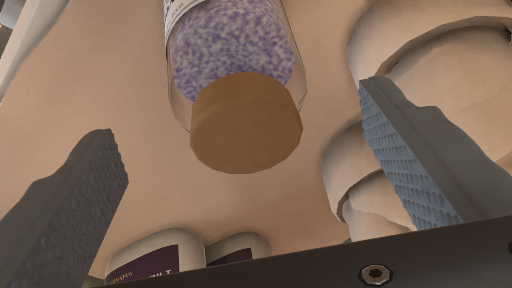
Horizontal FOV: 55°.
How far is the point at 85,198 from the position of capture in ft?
0.491

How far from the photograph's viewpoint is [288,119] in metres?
0.212

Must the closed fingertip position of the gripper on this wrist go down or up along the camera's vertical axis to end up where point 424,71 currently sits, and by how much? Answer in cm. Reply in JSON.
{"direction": "up", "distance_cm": 3.6}

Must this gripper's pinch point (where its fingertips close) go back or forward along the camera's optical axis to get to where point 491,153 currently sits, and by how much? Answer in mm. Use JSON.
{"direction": "forward", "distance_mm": 44}

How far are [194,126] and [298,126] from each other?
0.046m

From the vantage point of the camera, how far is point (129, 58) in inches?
12.80

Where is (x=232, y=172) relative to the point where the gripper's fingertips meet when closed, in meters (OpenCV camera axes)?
(-0.005, 0.018, 0.048)

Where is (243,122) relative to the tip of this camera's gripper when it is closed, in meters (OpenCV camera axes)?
(0.001, -0.005, 0.024)

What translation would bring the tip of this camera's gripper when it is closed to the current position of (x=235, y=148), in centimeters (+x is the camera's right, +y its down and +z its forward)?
(-0.3, 0.6, 3.6)

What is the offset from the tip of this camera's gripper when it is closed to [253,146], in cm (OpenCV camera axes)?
(0.5, 0.5, 3.6)

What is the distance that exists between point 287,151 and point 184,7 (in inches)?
3.47

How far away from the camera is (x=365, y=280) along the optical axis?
0.067 metres

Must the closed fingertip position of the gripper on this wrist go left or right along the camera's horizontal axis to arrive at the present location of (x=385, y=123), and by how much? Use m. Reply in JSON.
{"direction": "right", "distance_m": 0.044}

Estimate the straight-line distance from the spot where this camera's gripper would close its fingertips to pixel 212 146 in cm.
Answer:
3.5

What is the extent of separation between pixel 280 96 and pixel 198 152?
45 mm

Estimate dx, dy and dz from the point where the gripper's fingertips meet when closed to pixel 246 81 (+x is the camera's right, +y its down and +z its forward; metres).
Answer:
(0.002, -0.022, 0.022)

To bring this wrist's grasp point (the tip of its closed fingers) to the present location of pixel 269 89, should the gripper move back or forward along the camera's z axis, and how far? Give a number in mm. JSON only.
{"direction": "forward", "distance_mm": 21}

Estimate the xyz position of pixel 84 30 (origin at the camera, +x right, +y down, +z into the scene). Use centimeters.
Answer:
(-10.6, -7.0, 30.3)

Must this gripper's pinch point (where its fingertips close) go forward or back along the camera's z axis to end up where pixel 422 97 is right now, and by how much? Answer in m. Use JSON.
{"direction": "forward", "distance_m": 0.076}

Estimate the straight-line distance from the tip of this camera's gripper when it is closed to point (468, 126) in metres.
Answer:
0.125
